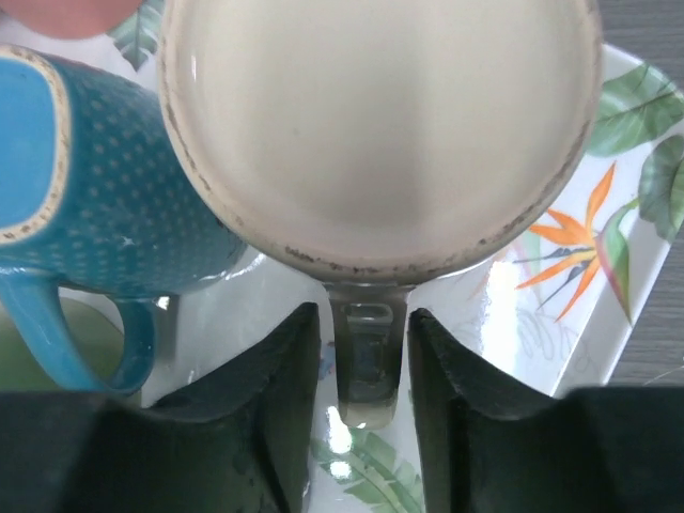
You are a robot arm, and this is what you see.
(1) In OpenGL-style texture coordinates with v = 0 at the bottom of the image, which has the smaller v, the handle at (26, 288) or the blue mug at (64, 202)?
Solution: the handle
(2) If each object's y is its pixel distance from the top edge of the image, which is farther from zero, the handle at (26, 288) or the blue mug at (64, 202)?
Solution: the handle
(3) If a rail moved the gripper sideways until it reached the blue mug at (64, 202), would it carry the gripper right or left in the camera image?
Solution: left
